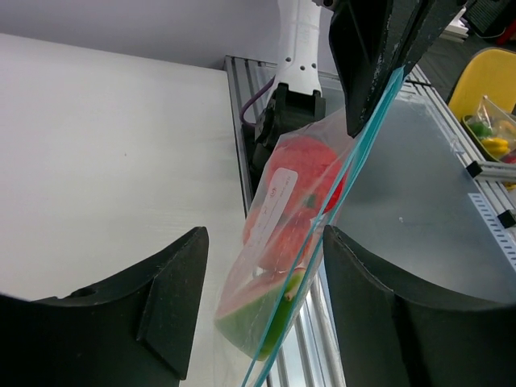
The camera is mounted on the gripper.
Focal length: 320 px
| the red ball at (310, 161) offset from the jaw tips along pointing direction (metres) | 0.06 |
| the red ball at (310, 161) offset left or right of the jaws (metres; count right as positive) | 0.03 |
